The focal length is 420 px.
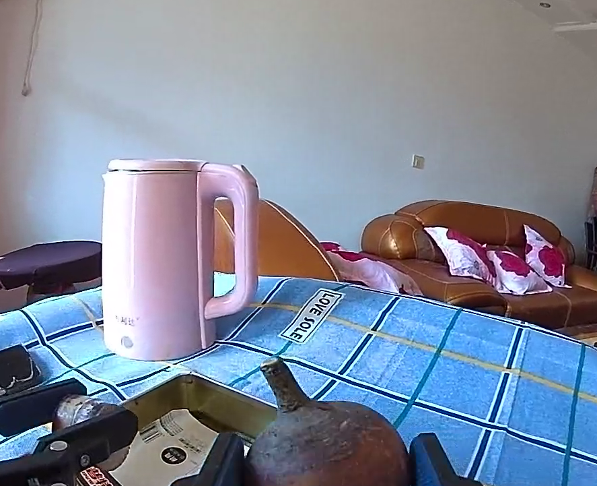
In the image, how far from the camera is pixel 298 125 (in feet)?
8.06

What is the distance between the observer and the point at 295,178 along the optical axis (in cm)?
250.7

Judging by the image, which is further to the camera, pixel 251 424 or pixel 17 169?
pixel 17 169

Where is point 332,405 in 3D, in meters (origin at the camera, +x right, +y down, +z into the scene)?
(0.009, 0.045, 0.108)

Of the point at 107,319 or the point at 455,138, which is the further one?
the point at 455,138

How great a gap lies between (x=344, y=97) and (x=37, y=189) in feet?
6.21

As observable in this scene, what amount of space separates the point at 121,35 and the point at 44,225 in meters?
1.13

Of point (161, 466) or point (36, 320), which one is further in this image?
point (36, 320)

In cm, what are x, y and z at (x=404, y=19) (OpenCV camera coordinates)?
(69.6, -162.4, 257.2)

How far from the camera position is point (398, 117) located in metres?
2.68

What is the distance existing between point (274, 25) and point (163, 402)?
2479 mm

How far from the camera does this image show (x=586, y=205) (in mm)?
3575

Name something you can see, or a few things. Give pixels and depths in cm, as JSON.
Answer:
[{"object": "stem", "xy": [287, 387], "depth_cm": 11.3}]

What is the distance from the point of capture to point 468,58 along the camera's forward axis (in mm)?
2803

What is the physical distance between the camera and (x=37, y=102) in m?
1.87

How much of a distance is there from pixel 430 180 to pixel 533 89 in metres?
1.50

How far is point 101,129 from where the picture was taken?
2.05 meters

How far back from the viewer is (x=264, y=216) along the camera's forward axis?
1.40 metres
